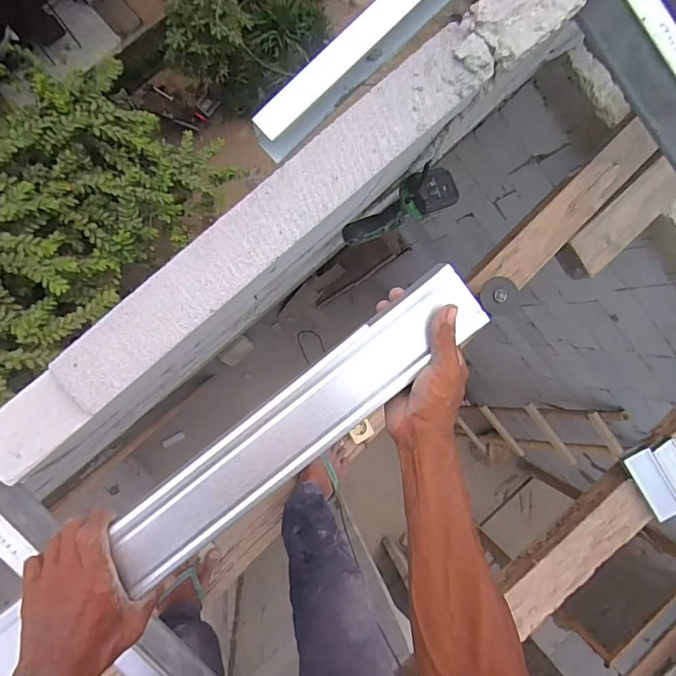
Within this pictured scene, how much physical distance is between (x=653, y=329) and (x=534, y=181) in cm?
74.0

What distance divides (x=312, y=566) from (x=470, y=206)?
6.036 ft

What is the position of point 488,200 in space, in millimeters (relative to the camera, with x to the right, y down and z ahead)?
(667, -613, 2026)

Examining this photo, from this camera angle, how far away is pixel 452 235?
8.130ft

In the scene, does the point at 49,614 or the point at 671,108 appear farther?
the point at 671,108

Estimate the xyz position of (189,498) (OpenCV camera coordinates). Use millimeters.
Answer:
(-148, 160, 454)

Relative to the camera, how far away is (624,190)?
1.200 metres

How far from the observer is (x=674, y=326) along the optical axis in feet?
5.406

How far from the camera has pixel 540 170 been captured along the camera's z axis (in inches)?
65.17

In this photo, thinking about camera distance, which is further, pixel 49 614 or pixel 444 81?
pixel 444 81

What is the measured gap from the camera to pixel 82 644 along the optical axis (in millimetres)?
402

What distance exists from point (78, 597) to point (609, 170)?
141.4 centimetres

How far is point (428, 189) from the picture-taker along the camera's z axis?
32.66 inches

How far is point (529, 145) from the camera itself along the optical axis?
1.624 metres

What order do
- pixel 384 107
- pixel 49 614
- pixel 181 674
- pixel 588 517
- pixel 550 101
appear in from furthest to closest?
1. pixel 550 101
2. pixel 588 517
3. pixel 181 674
4. pixel 384 107
5. pixel 49 614

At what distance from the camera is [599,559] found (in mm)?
1233

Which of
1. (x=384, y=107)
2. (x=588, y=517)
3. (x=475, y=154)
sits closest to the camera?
(x=384, y=107)

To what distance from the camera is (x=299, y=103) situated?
1.631 feet

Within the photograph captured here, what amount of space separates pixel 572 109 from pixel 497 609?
1469 millimetres

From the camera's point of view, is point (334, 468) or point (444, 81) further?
point (334, 468)

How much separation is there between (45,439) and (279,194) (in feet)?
1.269

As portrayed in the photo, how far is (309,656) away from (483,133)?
5.857 ft

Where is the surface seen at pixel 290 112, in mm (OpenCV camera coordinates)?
(-51, -246, 496)
